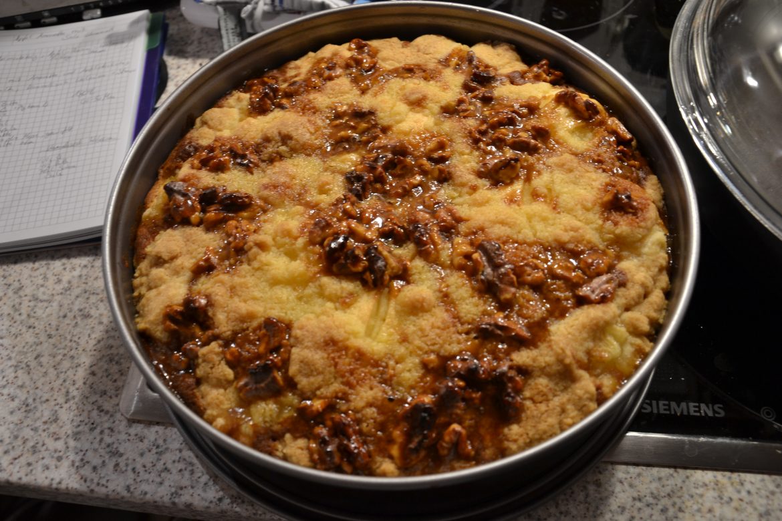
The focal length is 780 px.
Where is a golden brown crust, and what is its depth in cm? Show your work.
Position in the image: (400, 258)
Edges: (134, 281), (666, 238)
Size in the image = sqrt((666 - 134)^2 + (281 - 238)^2) = 534 px
Physical size ≈ 25.0 cm
Distance from the camera = focal length * physical size / size in the image = 780 * 25.0 / 534 = 36.5 cm
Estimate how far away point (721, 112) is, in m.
0.40
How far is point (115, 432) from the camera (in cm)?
40.1
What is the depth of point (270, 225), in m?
0.38
